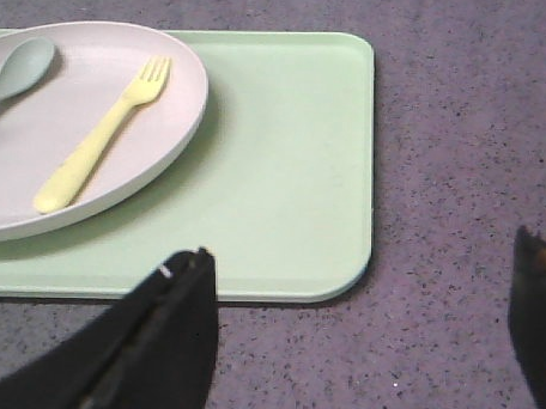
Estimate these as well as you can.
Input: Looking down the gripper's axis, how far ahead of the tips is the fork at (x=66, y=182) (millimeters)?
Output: The approach depth from the fingertips to the fork at (x=66, y=182) is about 238 millimeters.
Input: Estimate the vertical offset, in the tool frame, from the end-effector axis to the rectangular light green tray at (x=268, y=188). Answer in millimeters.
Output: The up/down offset of the rectangular light green tray at (x=268, y=188) from the tool axis, in the end effector's frame, is 98 millimeters down.
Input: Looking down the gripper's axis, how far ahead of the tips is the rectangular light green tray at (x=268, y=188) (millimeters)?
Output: The approach depth from the fingertips to the rectangular light green tray at (x=268, y=188) is about 240 millimeters.
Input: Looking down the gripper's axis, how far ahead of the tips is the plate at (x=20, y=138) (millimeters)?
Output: The approach depth from the fingertips to the plate at (x=20, y=138) is about 287 millimeters.
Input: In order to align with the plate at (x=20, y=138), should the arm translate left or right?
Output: Aligning the TCP with the plate at (x=20, y=138) requires a shift to the left.
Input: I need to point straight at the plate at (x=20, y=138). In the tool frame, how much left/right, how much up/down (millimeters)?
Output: The in-plane displacement from the gripper axis to the plate at (x=20, y=138) amounts to 234 millimeters to the left and 82 millimeters down.
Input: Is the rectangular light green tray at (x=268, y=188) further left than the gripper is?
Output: Yes.
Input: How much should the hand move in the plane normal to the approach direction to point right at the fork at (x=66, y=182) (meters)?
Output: The alignment correction needed for the fork at (x=66, y=182) in the gripper's own frame is 0.182 meters to the left and 0.092 meters down.
